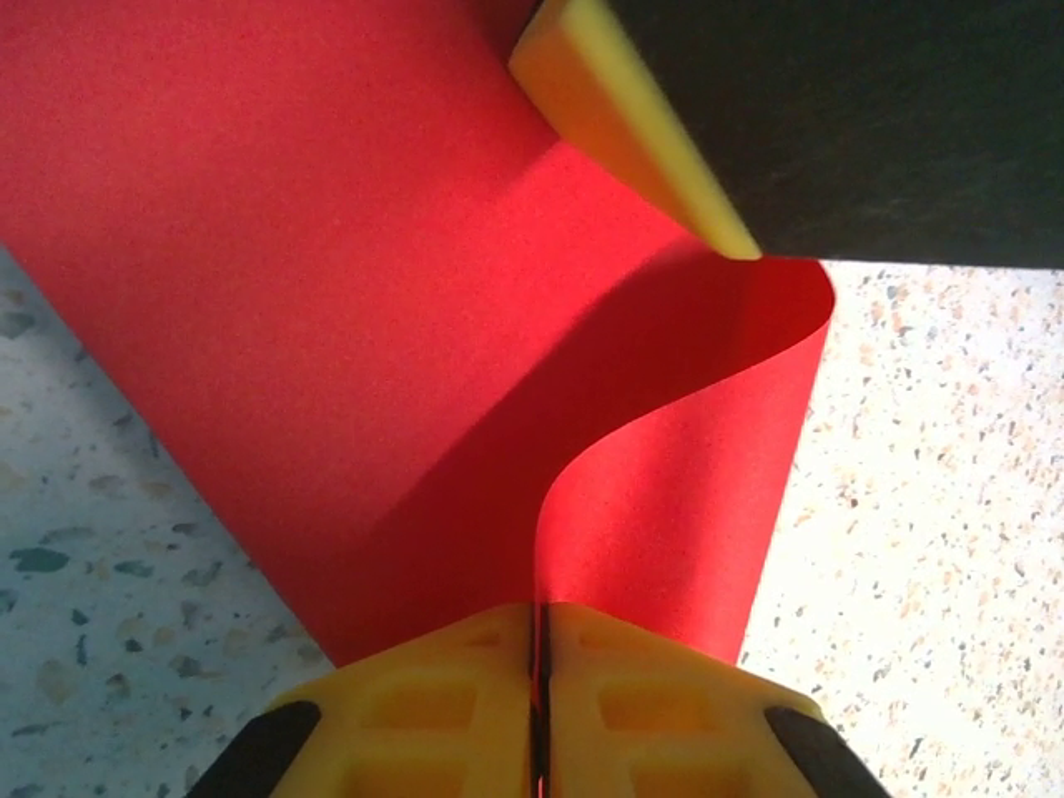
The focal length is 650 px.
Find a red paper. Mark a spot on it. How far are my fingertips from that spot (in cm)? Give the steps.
Where the fingertips would meet: at (540, 635), depth ≈ 9.3 cm
Red paper: at (383, 311), depth ≈ 8.3 cm
Forward = object depth - fingertip depth = 8.3 - 9.3 = -1.0 cm
Right of the fingertips ≈ -2.0 cm
Down from the fingertips ≈ -4.5 cm
Total distance = √(forward² + right² + down²) = √((-1.0)² + (-2.0)² + (-4.5)²) = 5.0 cm
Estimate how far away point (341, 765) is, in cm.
5.4
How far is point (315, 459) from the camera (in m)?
0.081
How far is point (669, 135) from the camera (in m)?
0.063
